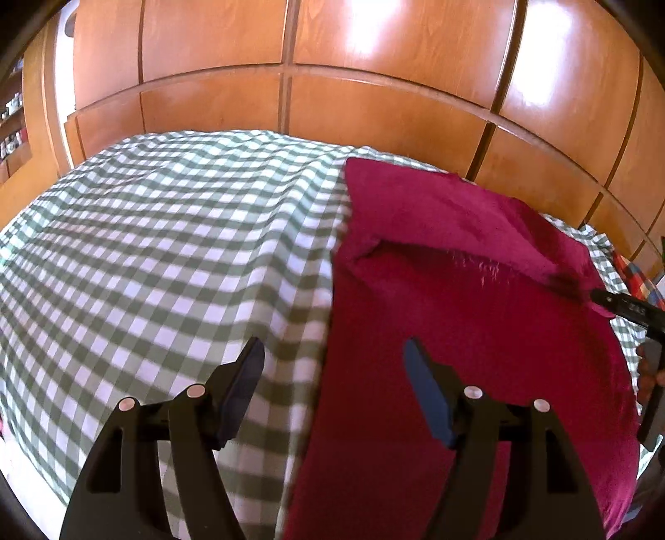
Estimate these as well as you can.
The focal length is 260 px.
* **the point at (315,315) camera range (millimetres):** 175
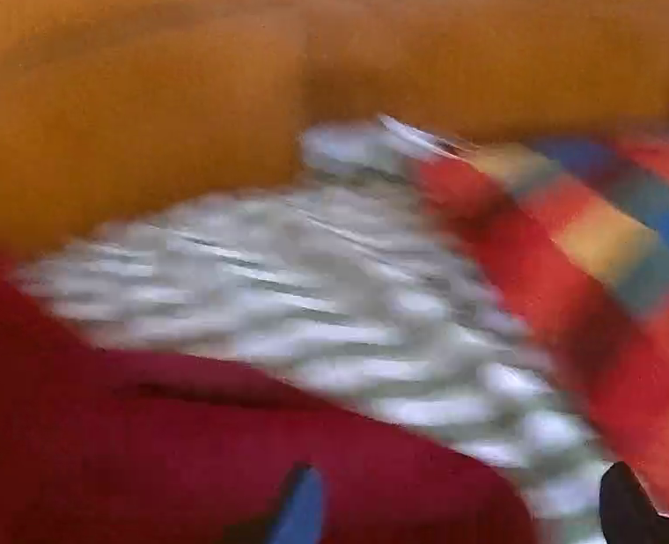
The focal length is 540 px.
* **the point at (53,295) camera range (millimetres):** 324
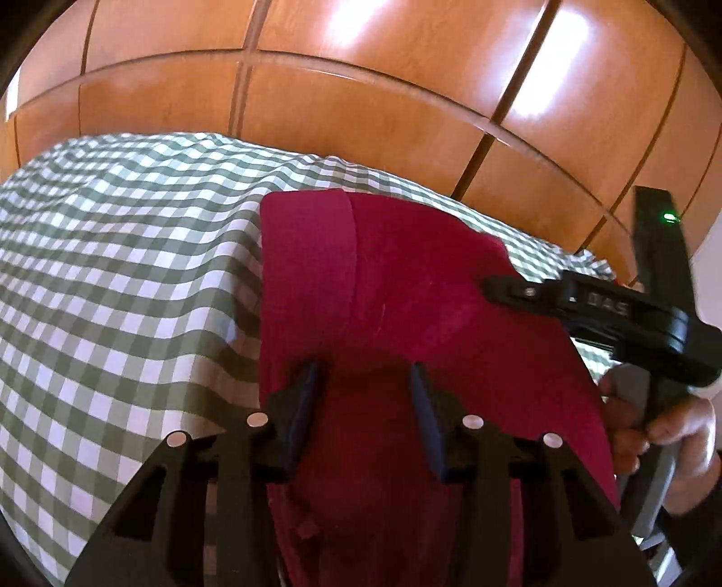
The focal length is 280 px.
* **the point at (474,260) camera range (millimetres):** 194
